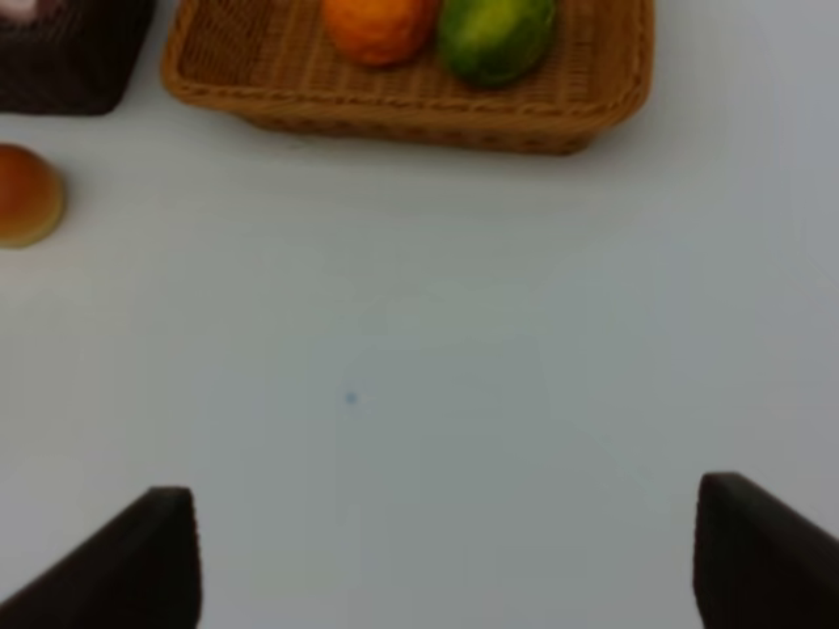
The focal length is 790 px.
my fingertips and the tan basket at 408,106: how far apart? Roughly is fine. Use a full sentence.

Right now, the tan basket at 408,106 is 0.36m from the gripper tips.

